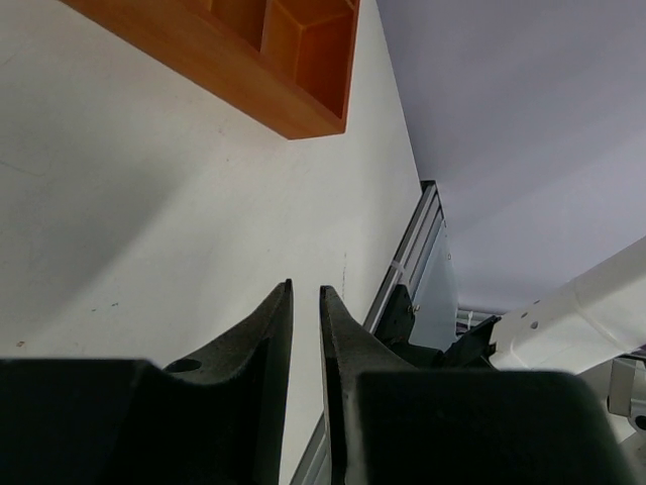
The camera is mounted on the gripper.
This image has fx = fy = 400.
Q1. Say which is nearer to the lens: the spot at pixel [131, 170] or the spot at pixel [61, 202].
A1. The spot at pixel [61, 202].

Q2. distance camera the spot at pixel [222, 27]
In centimetres, please.
A2. 17.6 centimetres.

Q3. What distance is the spot at pixel [359, 78] from the camera at (centimetres)?
A3. 38.9 centimetres.

